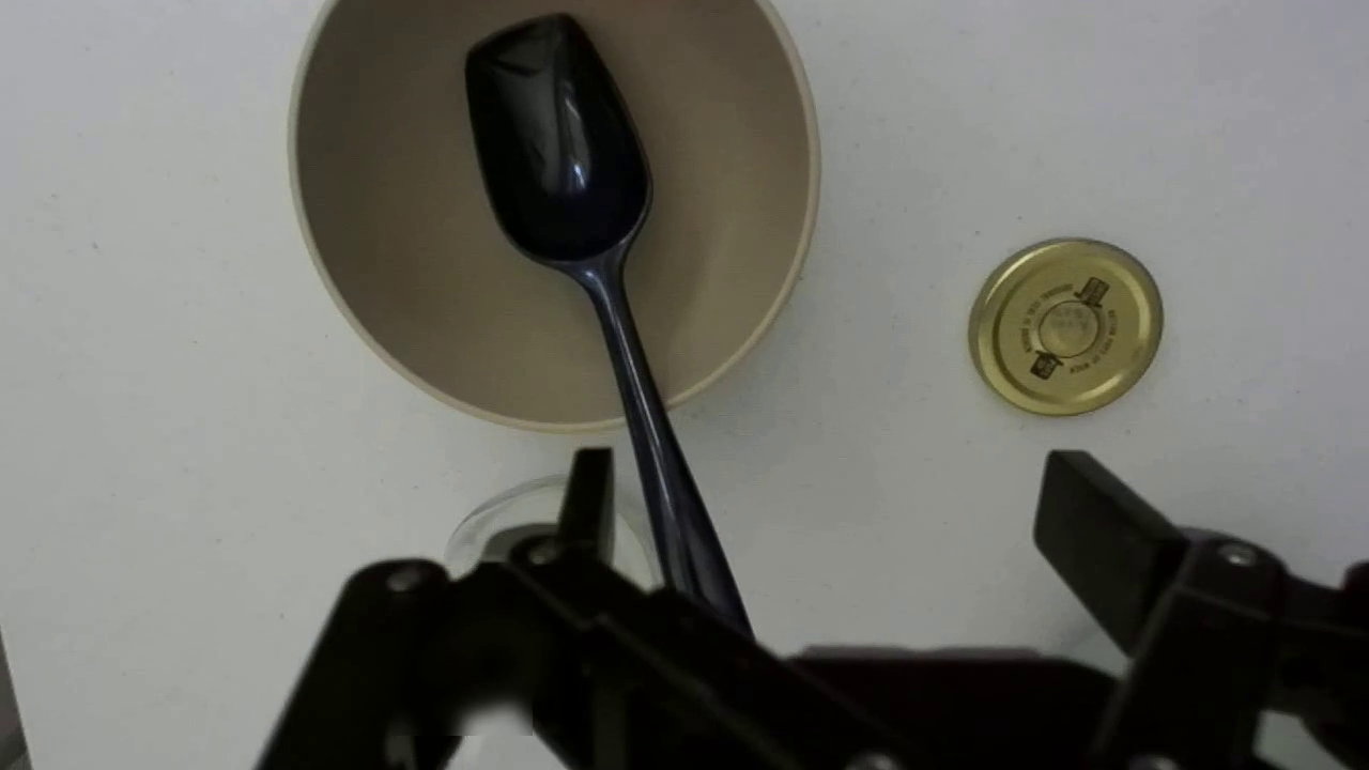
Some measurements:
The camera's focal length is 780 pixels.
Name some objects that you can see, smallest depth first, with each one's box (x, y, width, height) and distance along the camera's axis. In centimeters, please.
- black plastic spoon: [465, 15, 286, 620]; 24.9 cm
- beige bowl: [291, 0, 528, 431]; 26.3 cm
- gold metal jar lid: [969, 240, 194, 176]; 28.8 cm

